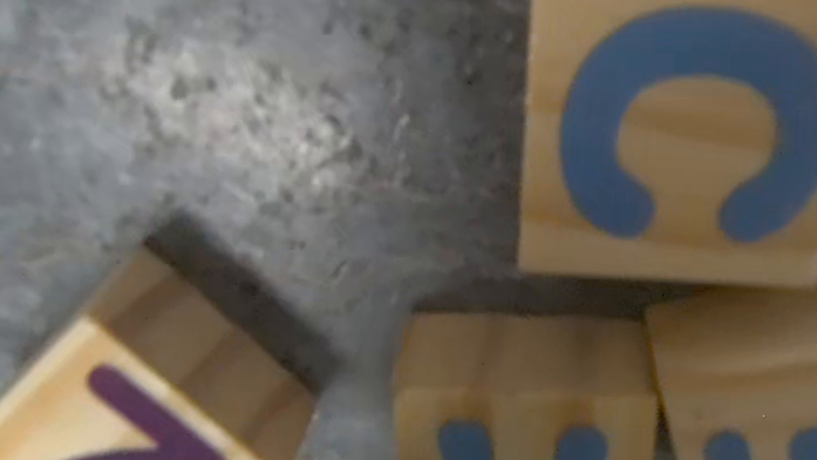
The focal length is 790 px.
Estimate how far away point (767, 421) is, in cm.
8.5
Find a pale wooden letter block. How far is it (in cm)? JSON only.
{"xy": [523, 396], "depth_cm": 8.5}
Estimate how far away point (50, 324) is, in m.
0.102
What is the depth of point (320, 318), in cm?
9.9
